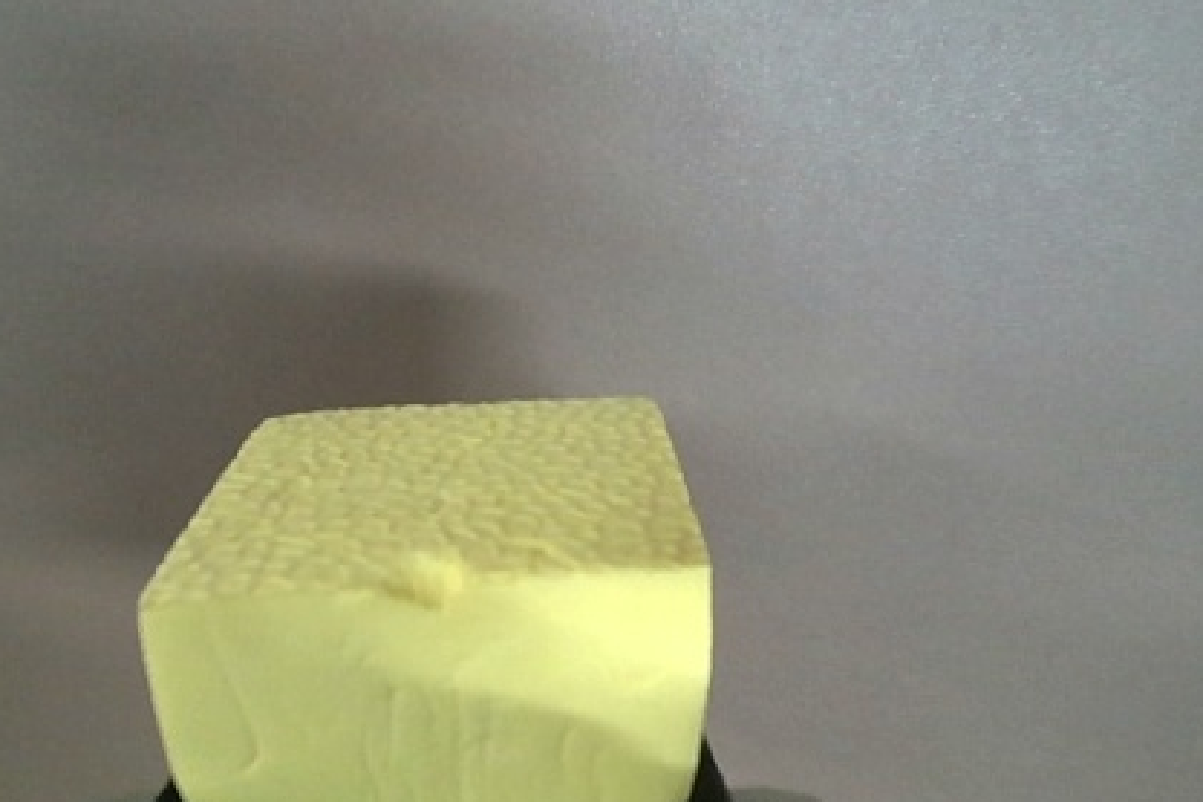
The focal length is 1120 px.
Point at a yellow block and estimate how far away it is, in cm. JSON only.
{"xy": [428, 615], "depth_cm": 10.8}
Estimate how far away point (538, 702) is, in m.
0.11
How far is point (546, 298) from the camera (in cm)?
23.8
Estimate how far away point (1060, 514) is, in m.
0.25
